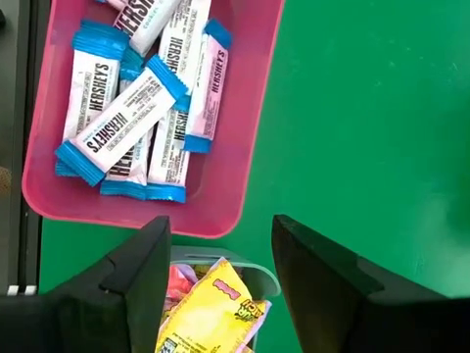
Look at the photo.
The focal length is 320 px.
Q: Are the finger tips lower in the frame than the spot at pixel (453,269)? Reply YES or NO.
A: NO
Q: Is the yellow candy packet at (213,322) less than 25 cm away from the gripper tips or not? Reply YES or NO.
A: YES
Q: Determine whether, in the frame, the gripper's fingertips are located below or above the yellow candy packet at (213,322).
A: above
